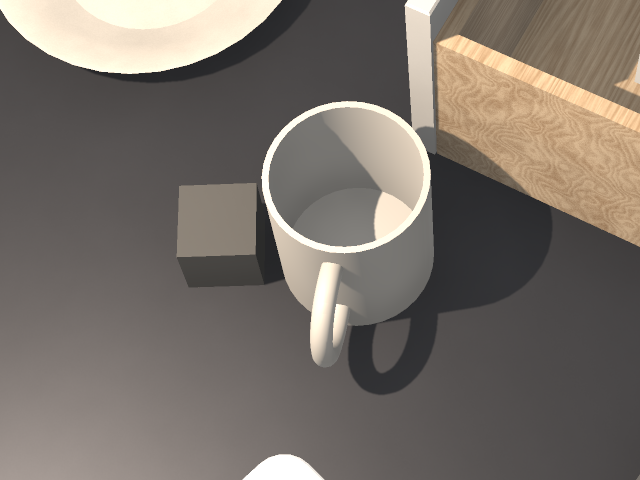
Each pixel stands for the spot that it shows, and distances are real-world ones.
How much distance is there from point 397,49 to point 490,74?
0.144m

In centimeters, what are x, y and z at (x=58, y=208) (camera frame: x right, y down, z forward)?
(-13.1, -1.6, 82.0)

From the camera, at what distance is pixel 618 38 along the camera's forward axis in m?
0.816

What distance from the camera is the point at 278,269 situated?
2.614 feet

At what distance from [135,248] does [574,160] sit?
0.728 feet

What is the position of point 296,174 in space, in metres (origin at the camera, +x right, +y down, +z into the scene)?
(-0.011, -0.031, 0.767)

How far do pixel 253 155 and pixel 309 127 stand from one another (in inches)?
3.49

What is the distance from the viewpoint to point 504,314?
77.8cm

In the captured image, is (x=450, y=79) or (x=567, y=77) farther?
(x=567, y=77)

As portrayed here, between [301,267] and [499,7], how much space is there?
0.150 m

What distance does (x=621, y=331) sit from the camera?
77.0 cm

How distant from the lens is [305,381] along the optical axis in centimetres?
77.2

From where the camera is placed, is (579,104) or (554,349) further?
(554,349)

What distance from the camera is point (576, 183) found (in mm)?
750

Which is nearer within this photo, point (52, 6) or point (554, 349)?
point (554, 349)

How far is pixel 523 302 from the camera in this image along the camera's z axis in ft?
2.558

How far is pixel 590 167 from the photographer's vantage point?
73.0cm
